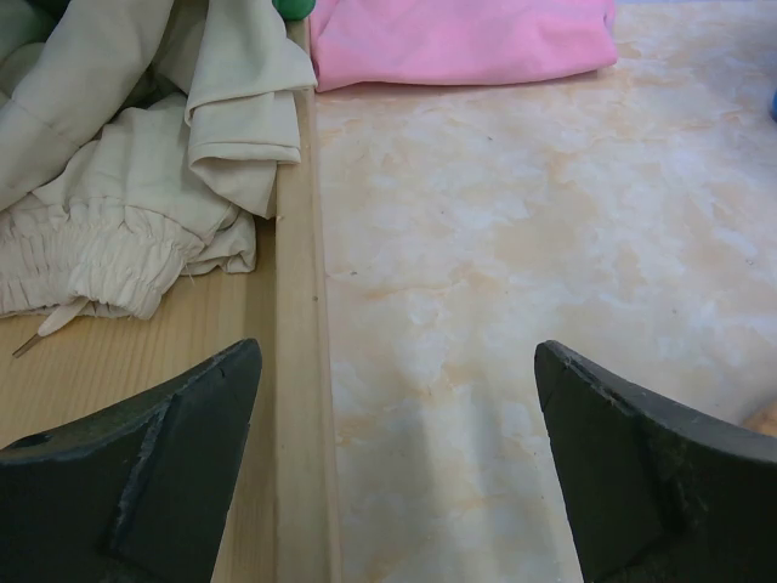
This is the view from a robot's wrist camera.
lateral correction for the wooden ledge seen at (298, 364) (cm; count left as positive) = +4
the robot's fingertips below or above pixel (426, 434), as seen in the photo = above
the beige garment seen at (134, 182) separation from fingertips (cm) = 15
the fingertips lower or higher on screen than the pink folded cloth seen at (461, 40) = lower
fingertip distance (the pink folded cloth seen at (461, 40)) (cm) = 29
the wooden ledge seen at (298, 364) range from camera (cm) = 17
